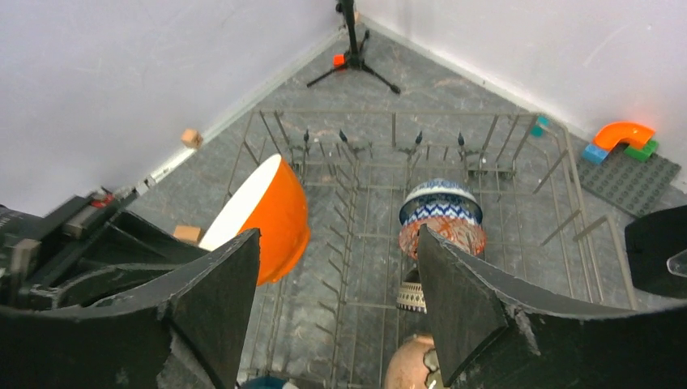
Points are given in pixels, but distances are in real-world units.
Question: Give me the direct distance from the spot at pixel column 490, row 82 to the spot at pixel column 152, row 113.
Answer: 696 mm

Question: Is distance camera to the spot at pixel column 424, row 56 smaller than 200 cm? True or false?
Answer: True

